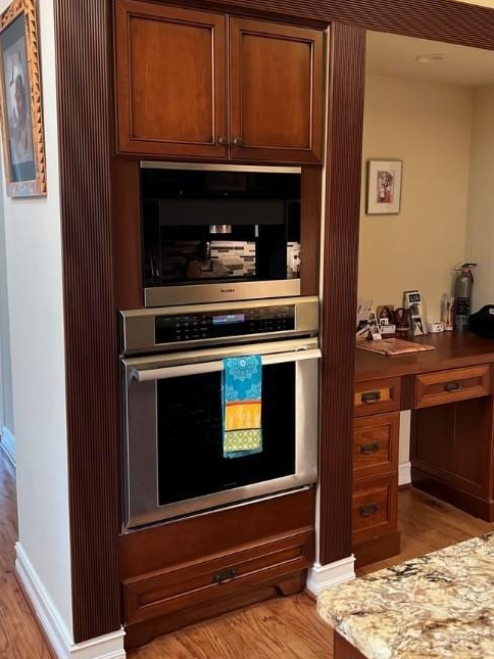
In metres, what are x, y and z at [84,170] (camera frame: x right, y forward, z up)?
(-0.49, 2.02, 0.48)

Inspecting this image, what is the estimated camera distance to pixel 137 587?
231cm

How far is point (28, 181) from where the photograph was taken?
7.48 ft

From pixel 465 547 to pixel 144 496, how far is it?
124cm

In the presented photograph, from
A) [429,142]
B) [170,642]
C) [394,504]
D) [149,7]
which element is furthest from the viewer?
[429,142]

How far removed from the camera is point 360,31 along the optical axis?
2442 mm

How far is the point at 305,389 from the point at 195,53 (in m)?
1.23

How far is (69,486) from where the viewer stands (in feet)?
7.05

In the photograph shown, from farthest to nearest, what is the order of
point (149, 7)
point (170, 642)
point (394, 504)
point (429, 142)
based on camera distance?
1. point (429, 142)
2. point (394, 504)
3. point (170, 642)
4. point (149, 7)

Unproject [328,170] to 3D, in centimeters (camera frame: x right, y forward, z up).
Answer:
(30, 247, 58)

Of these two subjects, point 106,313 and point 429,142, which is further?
point 429,142

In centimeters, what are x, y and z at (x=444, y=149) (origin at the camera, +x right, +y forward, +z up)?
(105, 358, 96)

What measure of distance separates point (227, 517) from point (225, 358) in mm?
597

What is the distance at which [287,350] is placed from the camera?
2.46 metres

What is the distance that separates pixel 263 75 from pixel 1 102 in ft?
3.17

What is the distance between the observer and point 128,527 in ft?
7.43

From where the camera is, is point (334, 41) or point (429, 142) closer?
point (334, 41)

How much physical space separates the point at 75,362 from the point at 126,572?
0.75m

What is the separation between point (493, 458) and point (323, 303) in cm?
140

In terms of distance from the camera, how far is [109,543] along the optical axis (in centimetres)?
223

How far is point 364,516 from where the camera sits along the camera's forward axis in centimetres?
288

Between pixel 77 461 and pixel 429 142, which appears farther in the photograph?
pixel 429 142

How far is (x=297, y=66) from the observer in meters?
2.37
